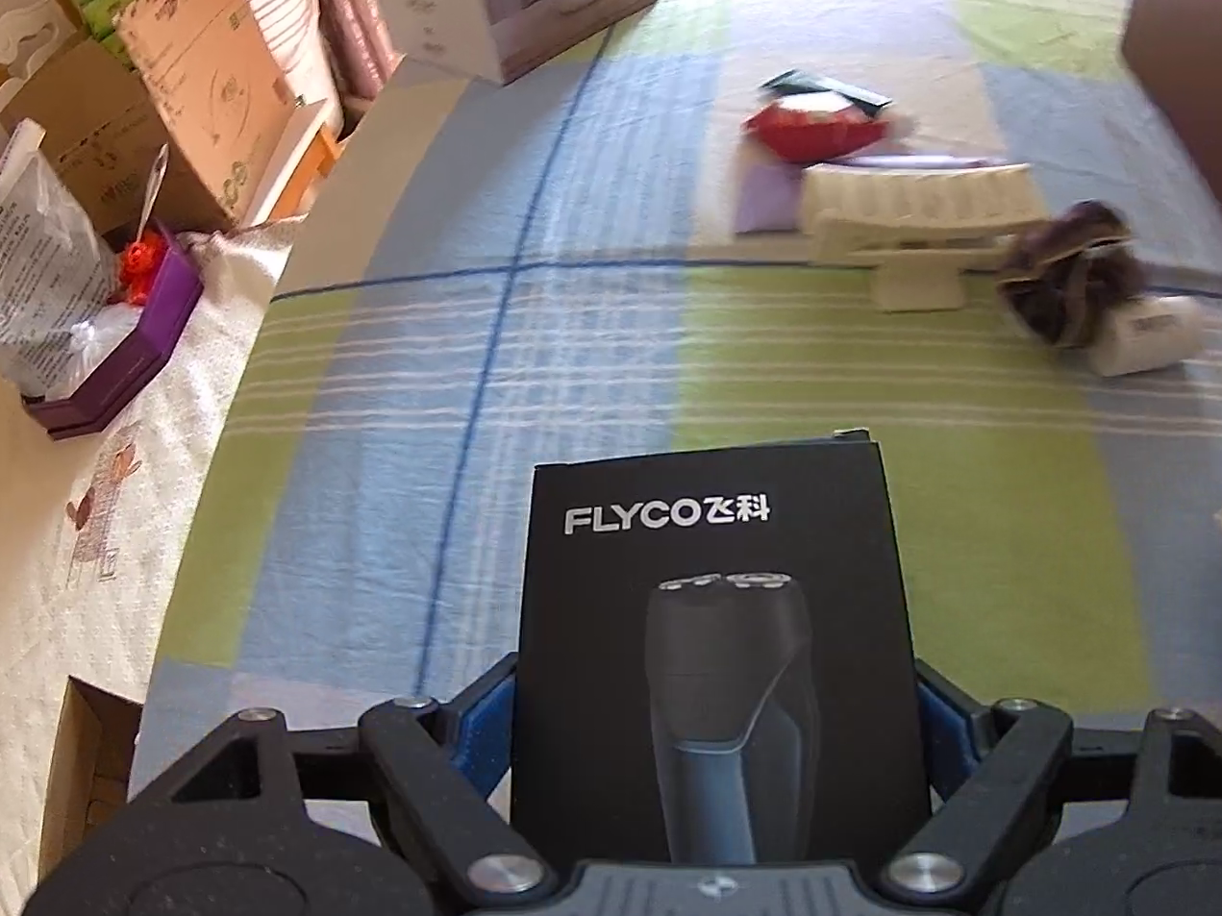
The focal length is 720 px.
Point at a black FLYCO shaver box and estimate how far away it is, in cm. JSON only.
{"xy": [717, 691], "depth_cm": 12.5}
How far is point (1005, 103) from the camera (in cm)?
31.7
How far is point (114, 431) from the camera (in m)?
0.617
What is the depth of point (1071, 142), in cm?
30.1
